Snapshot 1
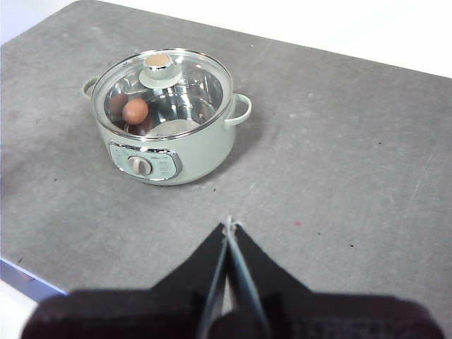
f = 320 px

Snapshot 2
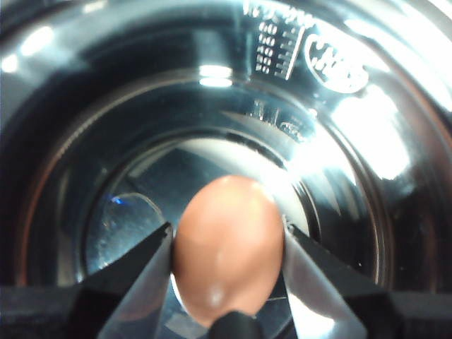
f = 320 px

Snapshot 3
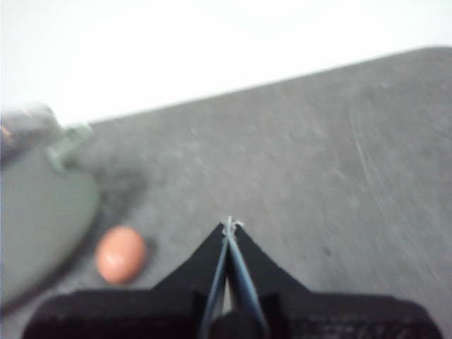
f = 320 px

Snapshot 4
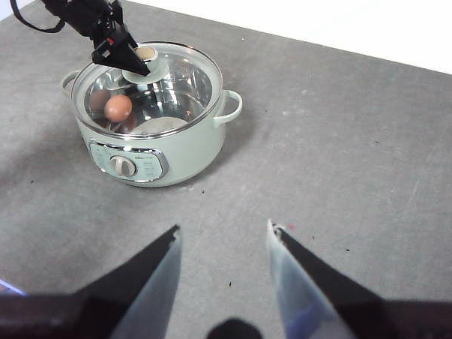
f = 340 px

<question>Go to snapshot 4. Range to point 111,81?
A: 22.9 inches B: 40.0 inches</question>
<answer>A</answer>
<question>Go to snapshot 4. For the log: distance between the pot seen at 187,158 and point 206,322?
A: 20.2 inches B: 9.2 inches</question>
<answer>B</answer>
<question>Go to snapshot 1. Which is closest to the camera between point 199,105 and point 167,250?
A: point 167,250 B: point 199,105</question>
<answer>A</answer>
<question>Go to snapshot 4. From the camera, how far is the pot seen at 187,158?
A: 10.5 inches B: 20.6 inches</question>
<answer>B</answer>
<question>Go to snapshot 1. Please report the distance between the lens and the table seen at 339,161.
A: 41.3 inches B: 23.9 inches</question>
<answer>B</answer>
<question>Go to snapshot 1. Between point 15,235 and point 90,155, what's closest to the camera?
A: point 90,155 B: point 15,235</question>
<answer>B</answer>
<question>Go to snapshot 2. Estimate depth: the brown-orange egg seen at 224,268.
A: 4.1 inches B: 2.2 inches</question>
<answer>A</answer>
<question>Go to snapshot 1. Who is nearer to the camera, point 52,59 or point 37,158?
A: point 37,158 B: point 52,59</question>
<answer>A</answer>
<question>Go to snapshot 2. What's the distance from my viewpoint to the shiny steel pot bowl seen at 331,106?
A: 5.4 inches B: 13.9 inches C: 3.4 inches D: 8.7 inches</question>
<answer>A</answer>
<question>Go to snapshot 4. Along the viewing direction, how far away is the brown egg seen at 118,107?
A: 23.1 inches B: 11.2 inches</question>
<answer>A</answer>
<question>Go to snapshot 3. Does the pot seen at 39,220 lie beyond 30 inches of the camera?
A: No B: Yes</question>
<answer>A</answer>
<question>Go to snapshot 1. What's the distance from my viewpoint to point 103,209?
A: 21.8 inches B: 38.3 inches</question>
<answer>A</answer>
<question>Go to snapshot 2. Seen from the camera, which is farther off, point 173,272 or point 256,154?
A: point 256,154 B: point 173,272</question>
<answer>A</answer>
